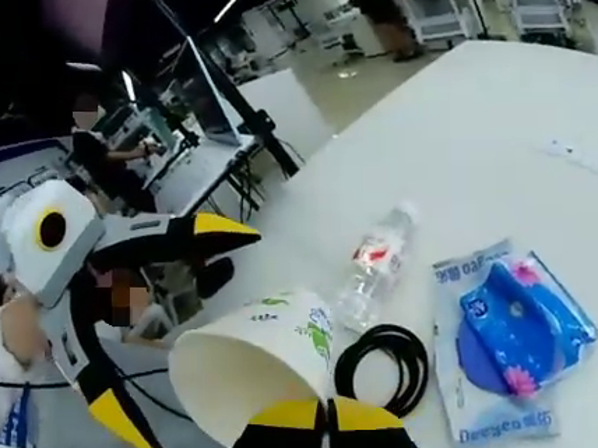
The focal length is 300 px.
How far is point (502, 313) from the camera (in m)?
0.253
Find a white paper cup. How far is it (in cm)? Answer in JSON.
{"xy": [229, 388], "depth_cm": 11.7}
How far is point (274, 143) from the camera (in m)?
0.699
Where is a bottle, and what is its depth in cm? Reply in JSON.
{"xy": [379, 258], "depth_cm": 33.5}
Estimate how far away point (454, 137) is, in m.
0.471
